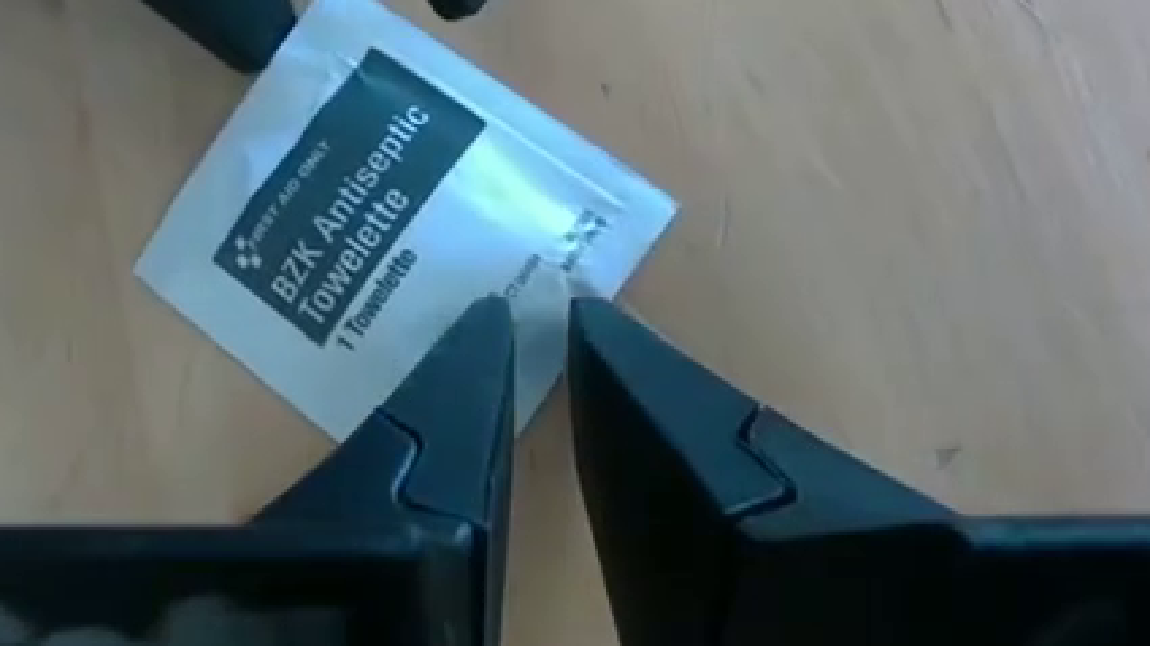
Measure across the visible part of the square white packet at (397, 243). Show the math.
Actual size ≈ 5.6 cm
Edges: (228, 125), (561, 358)
Size in pixels = sqrt((561 - 228)^2 + (358 - 125)^2) = 406 px
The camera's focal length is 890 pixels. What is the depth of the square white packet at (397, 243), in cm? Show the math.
Distance = focal length * actual size / size in pixels = 890 * 5.6 / 406 = 12.3 cm
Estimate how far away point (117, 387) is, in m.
0.12
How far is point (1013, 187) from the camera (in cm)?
10.5
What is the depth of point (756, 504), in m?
0.06
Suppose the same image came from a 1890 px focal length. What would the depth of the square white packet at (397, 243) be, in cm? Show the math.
Distance = focal length * actual size / size in pixels = 1890 * 5.6 / 406 = 26.1 cm
